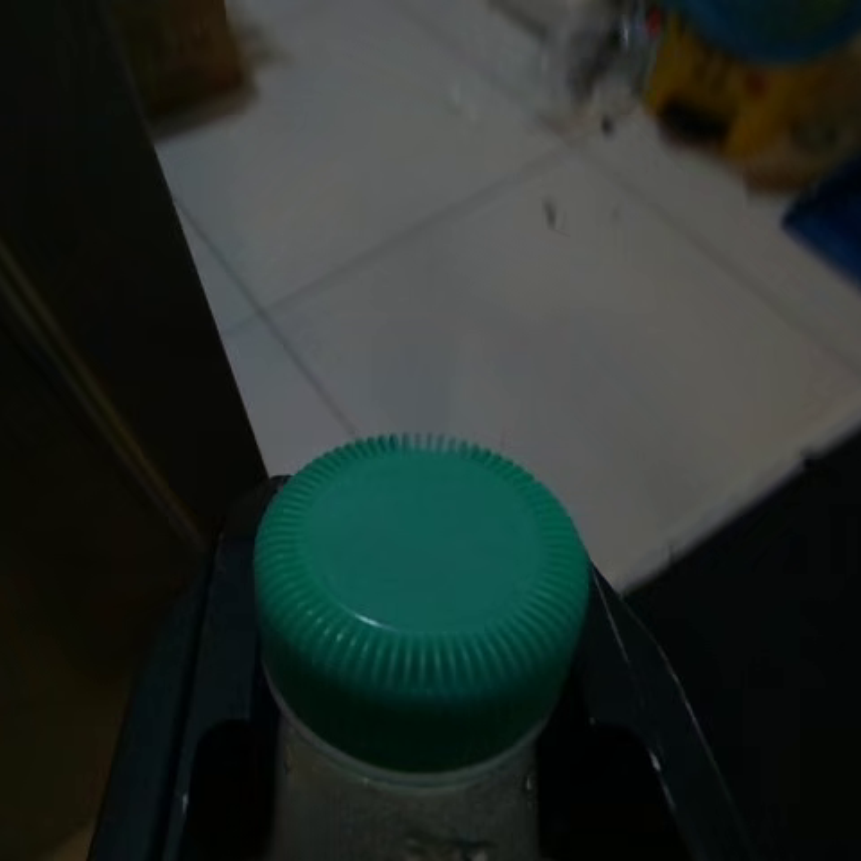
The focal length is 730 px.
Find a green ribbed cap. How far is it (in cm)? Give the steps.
Location: (422, 569)
Edges: (259, 603), (585, 603)
Apparent size = 585 - 259 = 326 px
Actual size ≈ 2.9 cm
Depth = focal length · actual size / apparent size = 730 · 2.9 / 326 = 6.5 cm
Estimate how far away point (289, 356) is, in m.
0.996
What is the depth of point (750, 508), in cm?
86.2
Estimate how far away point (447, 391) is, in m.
0.953
